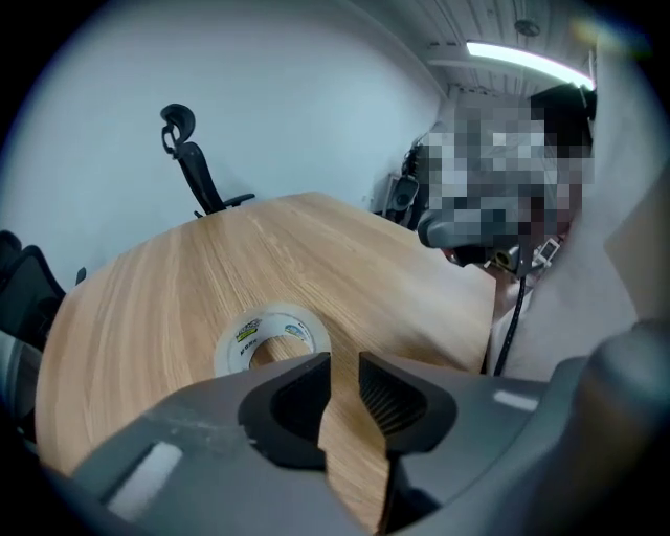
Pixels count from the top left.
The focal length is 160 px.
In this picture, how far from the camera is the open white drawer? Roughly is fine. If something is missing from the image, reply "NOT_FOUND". NOT_FOUND
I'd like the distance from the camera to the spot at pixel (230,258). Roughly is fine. About 29 cm.
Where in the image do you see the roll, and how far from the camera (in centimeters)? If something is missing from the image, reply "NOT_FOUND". (271,338), 18 cm
